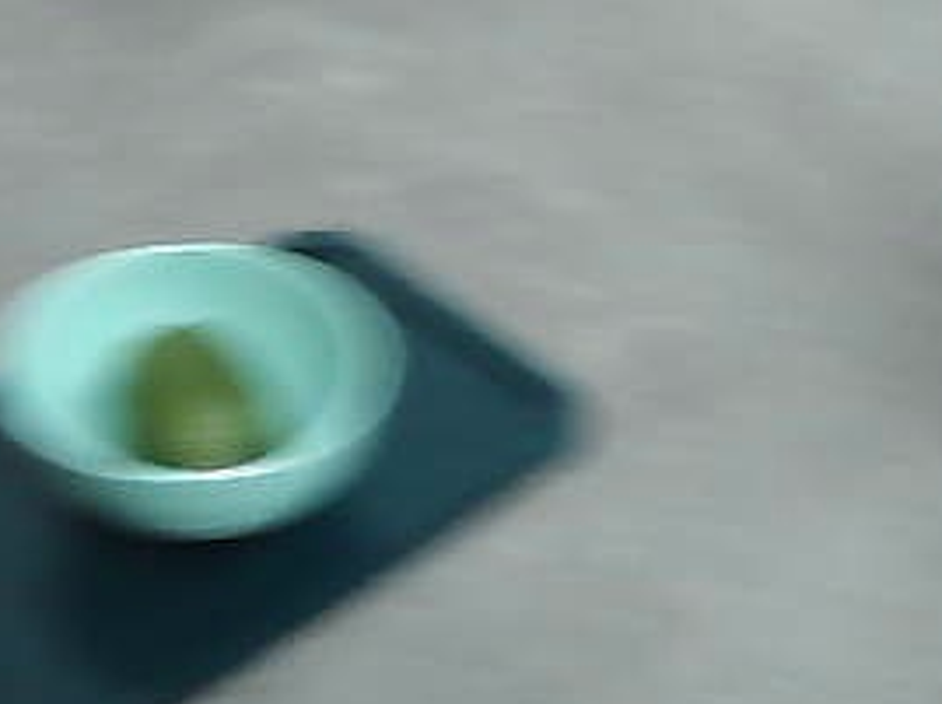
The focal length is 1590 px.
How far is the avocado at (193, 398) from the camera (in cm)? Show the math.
Real span ≈ 4.0 cm
Opposite edges: (129, 415), (245, 386)
Apparent span = √((245 − 129)² + (415 − 386)²) = 120 px
Depth = focal length × real span ÷ apparent span = 1590 × 4.0 ÷ 120 = 53.0 cm
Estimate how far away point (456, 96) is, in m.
0.767
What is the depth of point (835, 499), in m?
0.581
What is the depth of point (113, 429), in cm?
55.8
